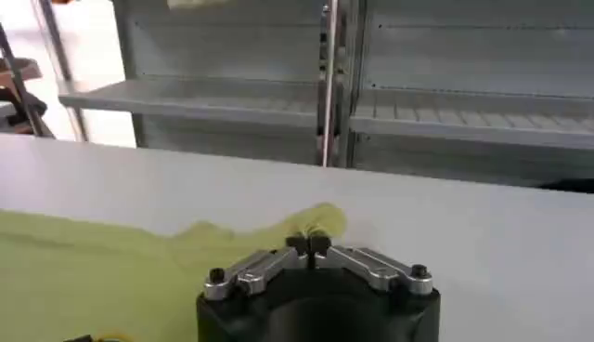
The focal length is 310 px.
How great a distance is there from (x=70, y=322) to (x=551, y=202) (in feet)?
1.48

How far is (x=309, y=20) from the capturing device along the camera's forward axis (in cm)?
109.8

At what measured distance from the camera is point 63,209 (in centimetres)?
30.8

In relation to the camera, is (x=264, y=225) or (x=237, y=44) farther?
(x=237, y=44)

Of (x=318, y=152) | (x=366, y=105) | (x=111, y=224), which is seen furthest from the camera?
(x=366, y=105)

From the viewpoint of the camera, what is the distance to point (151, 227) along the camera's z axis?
284 mm

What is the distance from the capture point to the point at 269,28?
114.1 cm

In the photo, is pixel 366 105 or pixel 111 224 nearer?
pixel 111 224

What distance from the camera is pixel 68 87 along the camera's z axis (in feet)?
5.83

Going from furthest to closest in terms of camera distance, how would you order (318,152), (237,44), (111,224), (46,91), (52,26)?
(46,91)
(52,26)
(237,44)
(318,152)
(111,224)

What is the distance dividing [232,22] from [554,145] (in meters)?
1.10

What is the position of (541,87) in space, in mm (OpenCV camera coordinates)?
(803, -296, 1014)

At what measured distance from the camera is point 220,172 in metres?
0.38

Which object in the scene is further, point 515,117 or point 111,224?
point 515,117

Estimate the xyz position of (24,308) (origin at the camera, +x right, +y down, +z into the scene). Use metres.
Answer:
(-0.189, 0.089, 0.208)

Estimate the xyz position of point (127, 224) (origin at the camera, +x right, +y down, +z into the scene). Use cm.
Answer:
(-16.3, 4.5, 28.8)

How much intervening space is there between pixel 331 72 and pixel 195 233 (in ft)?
1.75

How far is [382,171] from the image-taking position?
126.5 cm

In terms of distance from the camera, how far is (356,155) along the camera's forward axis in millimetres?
1262

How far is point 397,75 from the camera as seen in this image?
3.635 ft

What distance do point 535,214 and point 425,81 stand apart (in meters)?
0.89

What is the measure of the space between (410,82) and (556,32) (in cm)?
44.0

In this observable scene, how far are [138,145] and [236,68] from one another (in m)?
0.61
